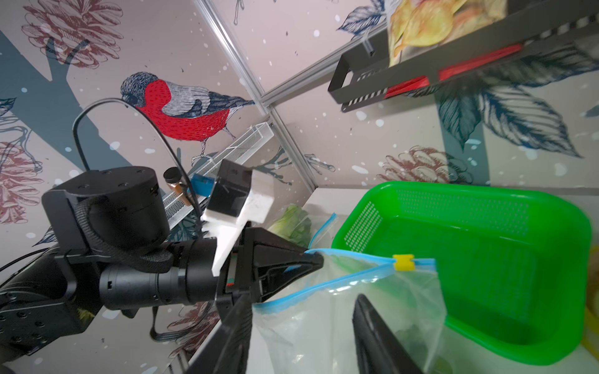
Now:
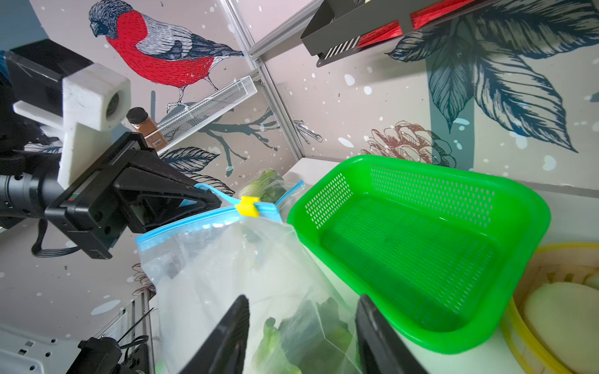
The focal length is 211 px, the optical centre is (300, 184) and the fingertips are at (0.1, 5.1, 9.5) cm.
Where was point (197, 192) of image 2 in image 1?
[308, 258]
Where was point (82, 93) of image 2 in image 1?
[260, 198]
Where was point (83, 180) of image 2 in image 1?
[228, 265]
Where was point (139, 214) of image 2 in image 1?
[261, 286]
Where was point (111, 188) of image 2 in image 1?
[253, 267]
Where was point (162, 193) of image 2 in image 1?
[284, 264]
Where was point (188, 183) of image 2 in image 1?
[300, 250]
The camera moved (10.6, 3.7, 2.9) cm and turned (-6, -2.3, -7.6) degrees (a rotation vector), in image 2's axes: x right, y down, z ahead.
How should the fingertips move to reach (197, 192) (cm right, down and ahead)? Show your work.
In image 1: (308, 258)
Lens distortion: small
Without the rotation = (308, 258) rotated by (6, 2.3, 7.6) degrees = (308, 235)
Parallax in x = 308 − 197 = 111 px
Pixels from centre = 308 − 300 = 8 px
Depth = (focal length × move right − pixels from centre × move ahead) / parallax = (211 × 10.6 − 8 × 2.9) / 111 = (2236.6 − 23.2) / 111 = 2213.4 / 111 = 19.9 cm
Right of the camera = (x − centre x) × depth / focal length = (197 − 300) × 19.9 / 211 = -9.7 cm
Down from the camera = (y − centre y) × depth / focal length = (192 − 184) × 19.9 / 211 = 0.8 cm
Offset = (right, down, depth) − fingertips = (-9.7, 0.8, 19.9) − (0.1, 5.1, 9.5) = (-9.8, -4.3, 10.4) cm
Between the fingers? no
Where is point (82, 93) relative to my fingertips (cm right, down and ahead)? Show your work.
In image 1: (260, 198)
Lens distortion: small
Without the rotation = (260, 198) rotated by (6, 2.3, 7.6) degrees = (269, 171)
Parallax in x = 269 − 82 = 187 px
Pixels from centre = 269 − 300 = -31 px
Depth = (focal length × move right − pixels from centre × move ahead) / parallax = (211 × 10.6 − (-31) × 2.9) / 187 = (2236.6 − (-89.9)) / 187 = 2326.5 / 187 = 12.4 cm
Right of the camera ≈ -12.9 cm
Down from the camera ≈ -5.0 cm
Offset = (right, down, depth) − fingertips = (-12.9, -5.0, 12.4) − (0.1, 5.1, 9.5) = (-13.0, -10.1, 2.9) cm
Between the fingers? no
